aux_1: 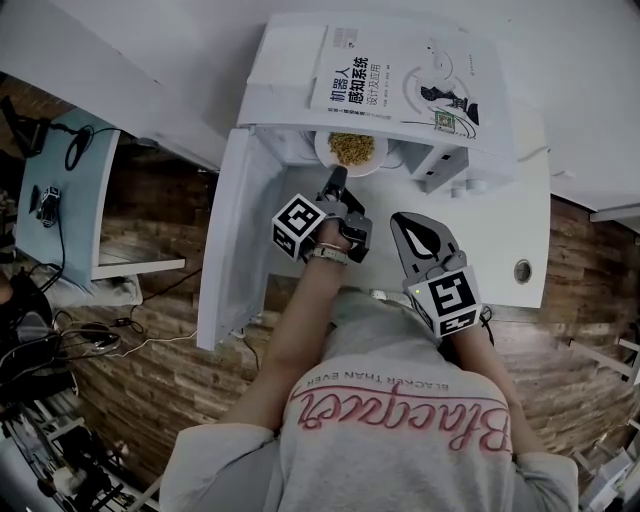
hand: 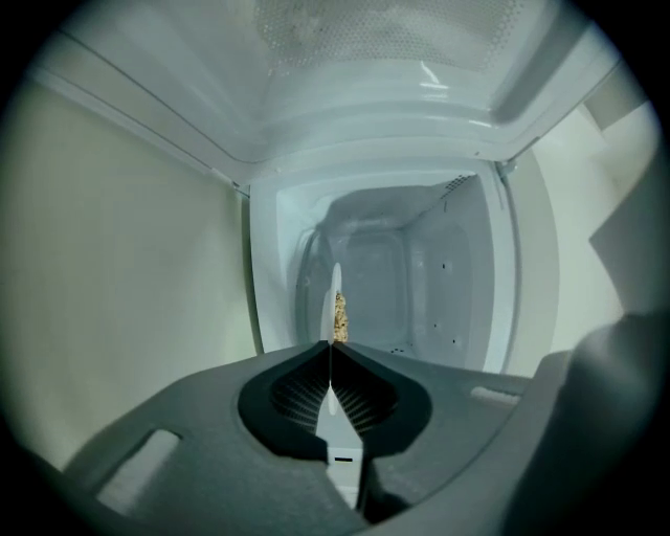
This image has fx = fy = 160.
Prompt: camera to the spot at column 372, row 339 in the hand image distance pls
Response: Roughly 35.3 cm.

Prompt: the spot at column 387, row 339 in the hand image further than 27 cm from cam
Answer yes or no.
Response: Yes.

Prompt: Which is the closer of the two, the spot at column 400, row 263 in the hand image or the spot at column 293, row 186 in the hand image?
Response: The spot at column 293, row 186 in the hand image.

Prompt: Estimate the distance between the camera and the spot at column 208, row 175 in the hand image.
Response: Roughly 9.8 cm.

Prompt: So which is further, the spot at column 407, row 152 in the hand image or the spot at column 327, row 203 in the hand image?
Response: The spot at column 327, row 203 in the hand image.

